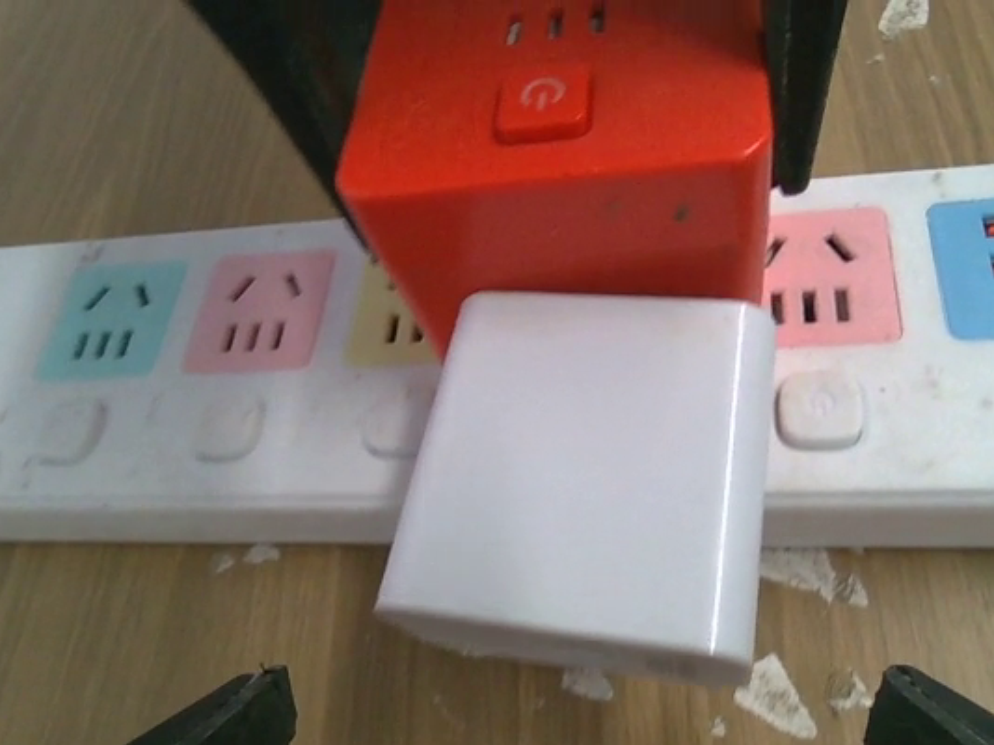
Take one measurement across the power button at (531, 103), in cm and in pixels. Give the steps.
Actual size: about 1.3 cm
Edge pixels: (497, 103), (591, 103)
Apparent size = 591 - 497 = 94 px
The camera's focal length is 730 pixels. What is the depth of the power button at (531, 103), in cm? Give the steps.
Distance from the camera = focal length * actual size / apparent size = 730 * 1.3 / 94 = 10.1 cm
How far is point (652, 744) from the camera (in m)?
0.147
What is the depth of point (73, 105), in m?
0.278
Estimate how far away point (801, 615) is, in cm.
15.2
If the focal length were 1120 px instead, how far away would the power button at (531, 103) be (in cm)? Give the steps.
Distance from the camera = focal length * actual size / apparent size = 1120 * 1.3 / 94 = 15.5 cm
